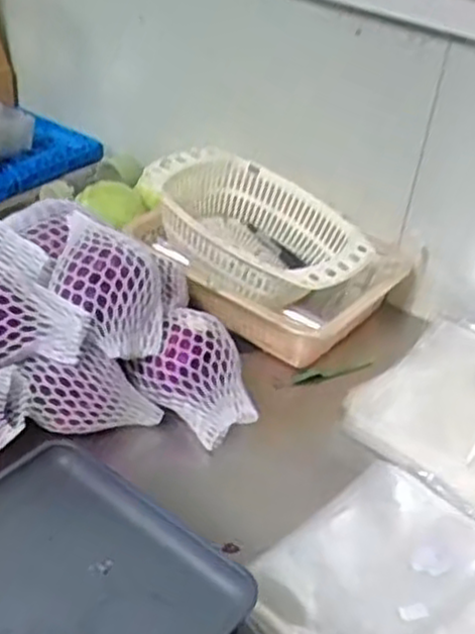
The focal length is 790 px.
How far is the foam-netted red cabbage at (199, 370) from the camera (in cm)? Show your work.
Opposite edges: (163, 336), (258, 418)
Physical size ≈ 15.0 cm
Apparent size = √((258 - 163)² + (418 - 336)²) = 125 px
Depth = focal length · physical size / apparent size = 790 · 15.0 / 125 = 94.8 cm
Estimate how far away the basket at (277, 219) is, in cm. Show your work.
Opposite edges: (169, 174), (341, 283)
Physical size ≈ 28.2 cm
Apparent size = √((341 - 169)² + (283 - 174)²) = 204 px
Depth = focal length · physical size / apparent size = 790 · 28.2 / 204 = 109.2 cm
